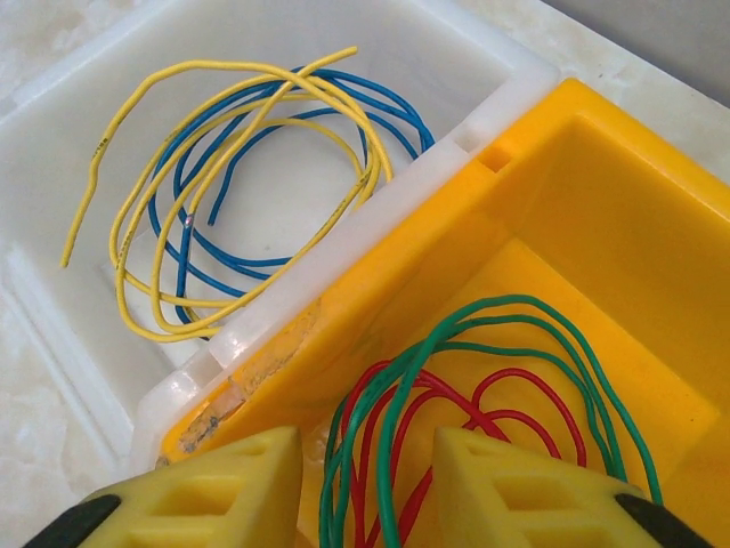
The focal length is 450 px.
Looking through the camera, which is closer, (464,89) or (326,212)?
(464,89)

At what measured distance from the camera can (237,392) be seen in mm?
103

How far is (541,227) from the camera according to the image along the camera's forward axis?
16.4cm

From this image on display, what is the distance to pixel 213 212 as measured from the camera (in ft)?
0.669

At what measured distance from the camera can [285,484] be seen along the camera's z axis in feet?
0.251

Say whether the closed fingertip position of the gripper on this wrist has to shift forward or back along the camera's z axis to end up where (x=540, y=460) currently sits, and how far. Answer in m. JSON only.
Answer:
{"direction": "back", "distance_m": 0.019}

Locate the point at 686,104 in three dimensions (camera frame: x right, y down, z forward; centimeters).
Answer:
(14.9, -8.1, 20.6)

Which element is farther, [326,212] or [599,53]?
[599,53]

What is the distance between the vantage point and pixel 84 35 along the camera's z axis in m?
0.260

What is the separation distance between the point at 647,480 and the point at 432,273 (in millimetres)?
109

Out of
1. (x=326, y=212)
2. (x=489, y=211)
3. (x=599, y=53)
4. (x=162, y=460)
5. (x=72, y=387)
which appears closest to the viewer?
(x=162, y=460)

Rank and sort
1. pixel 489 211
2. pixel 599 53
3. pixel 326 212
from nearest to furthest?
1. pixel 489 211
2. pixel 326 212
3. pixel 599 53

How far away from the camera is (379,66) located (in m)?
0.165

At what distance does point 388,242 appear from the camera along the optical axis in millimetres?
112

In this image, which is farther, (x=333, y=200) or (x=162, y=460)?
(x=333, y=200)

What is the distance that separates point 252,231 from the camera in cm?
19.7

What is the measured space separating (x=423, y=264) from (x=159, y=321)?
0.096m

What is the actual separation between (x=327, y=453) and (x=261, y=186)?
118 millimetres

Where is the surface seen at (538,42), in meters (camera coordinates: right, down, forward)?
(0.088, -0.120, 0.226)

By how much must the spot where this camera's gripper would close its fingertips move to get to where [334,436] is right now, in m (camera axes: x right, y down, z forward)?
(-0.011, 0.020, 0.063)

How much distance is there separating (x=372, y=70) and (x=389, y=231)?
86 millimetres

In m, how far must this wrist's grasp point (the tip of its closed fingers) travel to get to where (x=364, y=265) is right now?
0.042

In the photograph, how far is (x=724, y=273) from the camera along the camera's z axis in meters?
0.113

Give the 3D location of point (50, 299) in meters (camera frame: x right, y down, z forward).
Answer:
(-0.110, 0.007, 0.156)

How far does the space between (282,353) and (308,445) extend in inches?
3.01

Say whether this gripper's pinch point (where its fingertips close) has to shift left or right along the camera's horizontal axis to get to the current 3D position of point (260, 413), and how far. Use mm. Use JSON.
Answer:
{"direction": "left", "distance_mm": 26}

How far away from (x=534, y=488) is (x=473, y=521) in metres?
0.015
